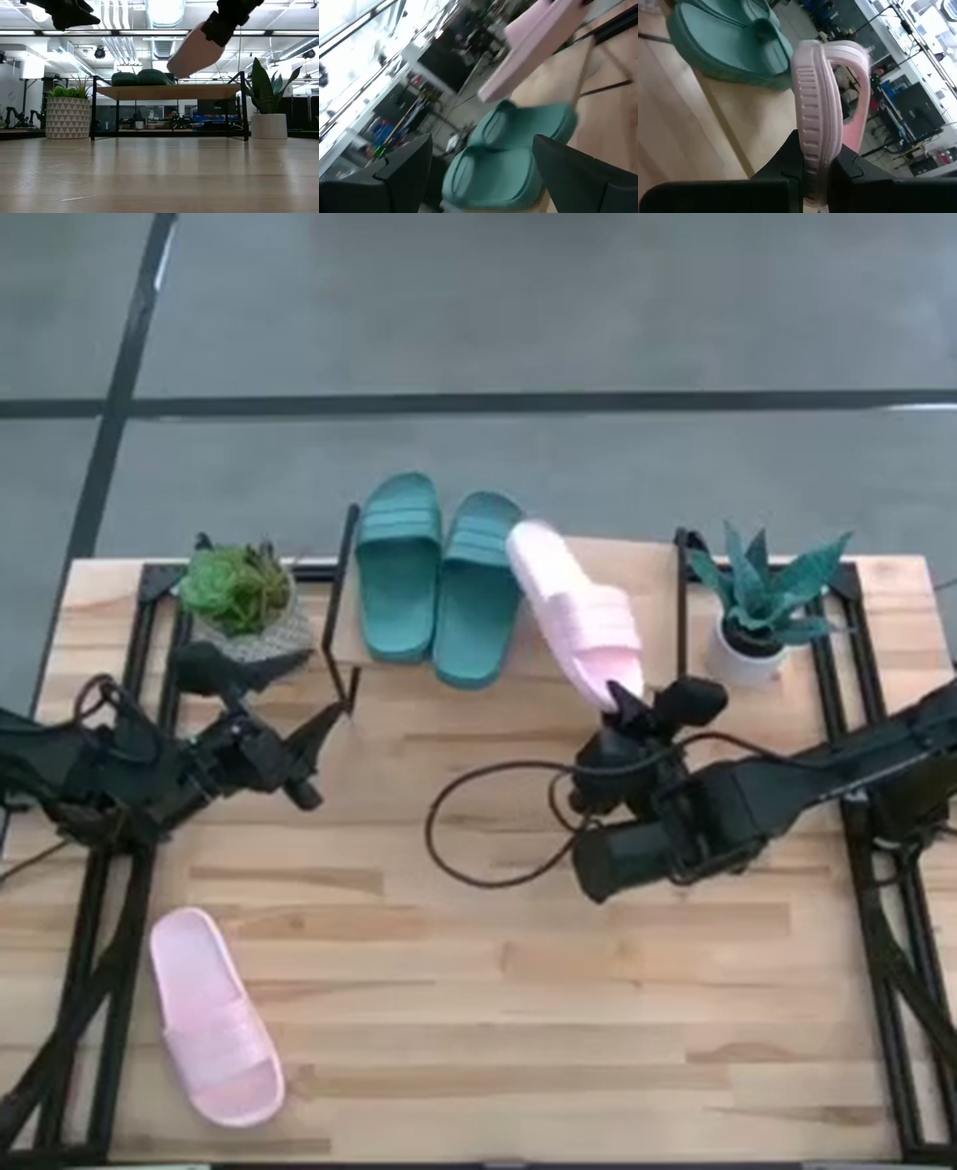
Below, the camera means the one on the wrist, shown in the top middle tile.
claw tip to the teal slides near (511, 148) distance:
8.6 in
